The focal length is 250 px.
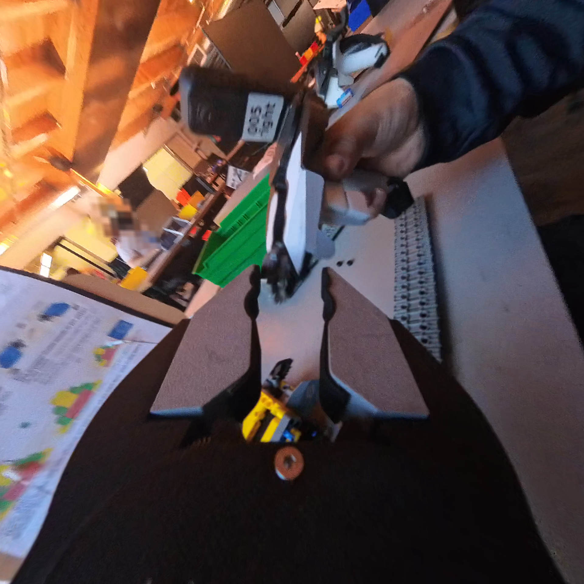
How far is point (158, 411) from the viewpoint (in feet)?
0.21

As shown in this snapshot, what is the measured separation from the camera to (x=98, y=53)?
363.0cm

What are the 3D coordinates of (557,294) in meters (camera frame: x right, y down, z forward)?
(0.175, 0.002, 0.162)

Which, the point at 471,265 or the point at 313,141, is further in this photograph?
the point at 471,265

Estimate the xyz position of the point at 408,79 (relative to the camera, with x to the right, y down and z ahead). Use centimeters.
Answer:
(9.3, -16.9, 19.5)

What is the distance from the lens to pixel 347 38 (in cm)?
50.8

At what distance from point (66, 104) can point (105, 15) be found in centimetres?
198.2

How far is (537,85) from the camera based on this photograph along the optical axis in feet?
0.62

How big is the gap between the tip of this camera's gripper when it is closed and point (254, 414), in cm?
15.5

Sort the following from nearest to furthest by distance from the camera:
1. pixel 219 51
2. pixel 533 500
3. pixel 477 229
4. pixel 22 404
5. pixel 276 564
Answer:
pixel 276 564 → pixel 533 500 → pixel 477 229 → pixel 22 404 → pixel 219 51

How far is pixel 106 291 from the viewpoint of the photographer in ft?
1.39

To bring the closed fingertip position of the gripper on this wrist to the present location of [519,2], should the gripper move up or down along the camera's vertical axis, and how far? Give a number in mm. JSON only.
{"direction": "up", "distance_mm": 202}

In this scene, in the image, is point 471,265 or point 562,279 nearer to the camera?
point 471,265

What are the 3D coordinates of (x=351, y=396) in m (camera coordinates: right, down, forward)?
(0.016, 0.028, 0.067)

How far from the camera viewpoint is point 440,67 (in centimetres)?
19.3

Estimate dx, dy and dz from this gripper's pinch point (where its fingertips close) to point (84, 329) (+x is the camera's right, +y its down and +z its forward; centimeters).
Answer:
(-32.2, 7.4, 22.9)

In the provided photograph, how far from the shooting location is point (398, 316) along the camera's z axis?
0.23 meters

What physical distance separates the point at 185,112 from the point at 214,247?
43.7cm

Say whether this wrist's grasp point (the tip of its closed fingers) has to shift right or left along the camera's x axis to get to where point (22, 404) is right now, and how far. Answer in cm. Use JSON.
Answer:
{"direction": "left", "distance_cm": 34.6}

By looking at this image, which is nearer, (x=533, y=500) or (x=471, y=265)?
(x=533, y=500)

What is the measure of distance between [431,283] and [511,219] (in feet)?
0.28

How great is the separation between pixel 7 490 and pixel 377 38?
2.974 feet

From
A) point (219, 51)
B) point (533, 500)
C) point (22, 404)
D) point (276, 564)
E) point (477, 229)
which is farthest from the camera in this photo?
point (219, 51)

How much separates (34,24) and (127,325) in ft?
18.28

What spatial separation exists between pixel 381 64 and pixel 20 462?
2.866 feet

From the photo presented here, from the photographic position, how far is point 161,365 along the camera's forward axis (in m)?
0.07

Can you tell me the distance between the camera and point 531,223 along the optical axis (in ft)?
0.66
